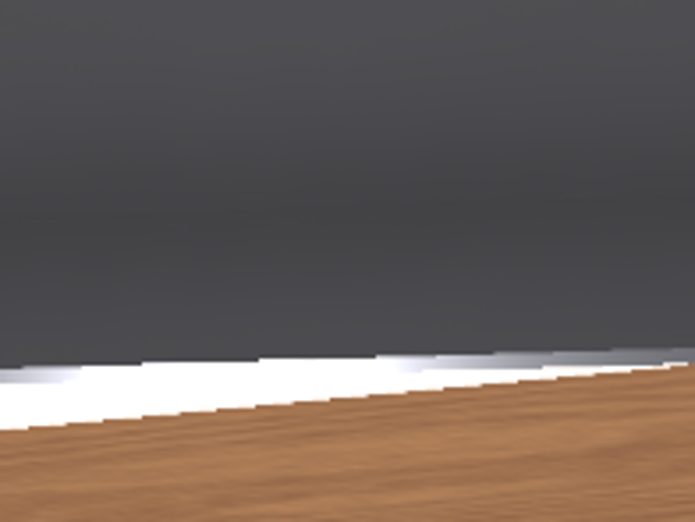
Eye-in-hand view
How far is the point at <115, 353> away from the point at <647, 158>, in meters? Leave out the unit.
0.099
Taking depth into account, what's the distance between the point at <310, 321> and the point at <125, 40>, in meters? Leave out the unit.
0.056
Find the depth of the point at <125, 40>. [meters] Leave out the unit.
0.326
Tell me the distance between the camera and the point at <310, 321>. [meters] Leave out the unit.
0.333
The point at <551, 278>: more than 0.5 m from the lens or not?
nope
Depth reading at the point at <647, 158>, in meters? Leave out the unit.
0.348
